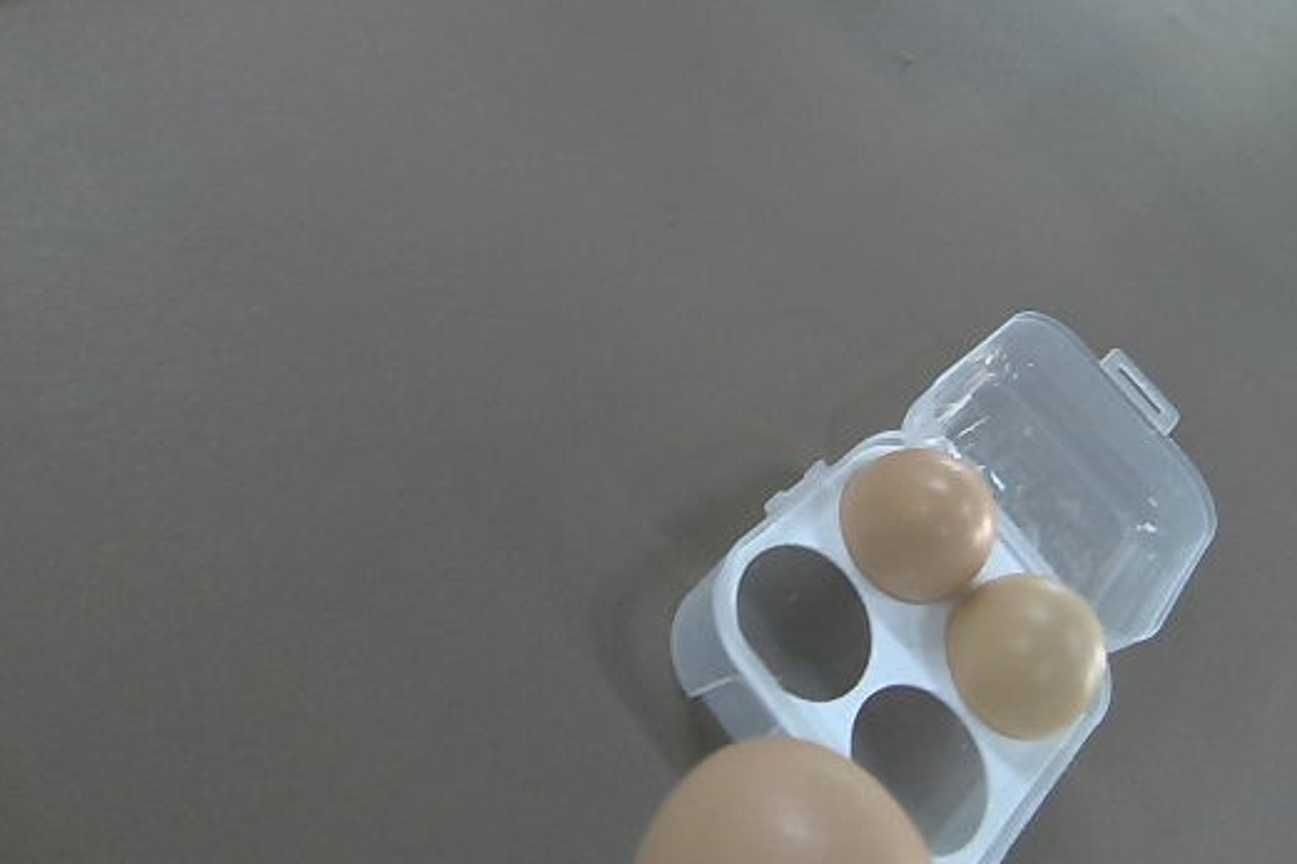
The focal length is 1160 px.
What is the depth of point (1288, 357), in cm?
53.4
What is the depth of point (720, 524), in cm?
34.6
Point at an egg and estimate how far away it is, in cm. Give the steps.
Location: (777, 835)
Edge pixels: (648, 830), (914, 830)
Apparent size = 914 - 648 = 266 px
Physical size ~ 3.7 cm
Depth = focal length * physical size / apparent size = 1160 * 3.7 / 266 = 16.1 cm
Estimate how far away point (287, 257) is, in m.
0.330
